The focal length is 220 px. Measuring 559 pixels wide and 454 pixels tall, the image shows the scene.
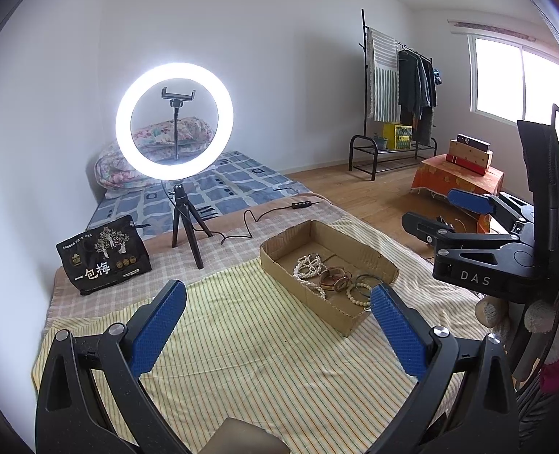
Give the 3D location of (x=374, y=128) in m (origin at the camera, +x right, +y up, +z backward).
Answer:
(1.008, 1.026, -2.041)

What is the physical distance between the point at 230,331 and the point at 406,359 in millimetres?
349

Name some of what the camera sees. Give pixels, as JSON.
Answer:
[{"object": "cardboard box", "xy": [276, 258]}]

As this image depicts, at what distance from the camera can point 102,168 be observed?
2.831 ft

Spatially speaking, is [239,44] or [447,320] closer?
[447,320]

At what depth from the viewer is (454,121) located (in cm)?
213.4

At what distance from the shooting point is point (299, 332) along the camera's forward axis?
358 mm

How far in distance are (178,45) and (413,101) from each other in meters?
2.205

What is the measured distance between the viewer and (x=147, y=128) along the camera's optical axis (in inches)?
39.11

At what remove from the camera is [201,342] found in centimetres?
33.6

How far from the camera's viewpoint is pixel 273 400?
0.253 m

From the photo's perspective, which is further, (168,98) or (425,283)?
(425,283)

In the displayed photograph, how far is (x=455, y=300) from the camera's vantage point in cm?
35.7

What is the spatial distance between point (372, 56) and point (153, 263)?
2185 millimetres

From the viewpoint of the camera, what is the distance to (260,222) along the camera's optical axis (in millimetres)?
682

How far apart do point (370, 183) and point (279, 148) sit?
2.848 ft

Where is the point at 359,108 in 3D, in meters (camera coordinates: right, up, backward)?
(0.889, 1.297, -2.093)

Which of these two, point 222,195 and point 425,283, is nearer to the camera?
point 425,283
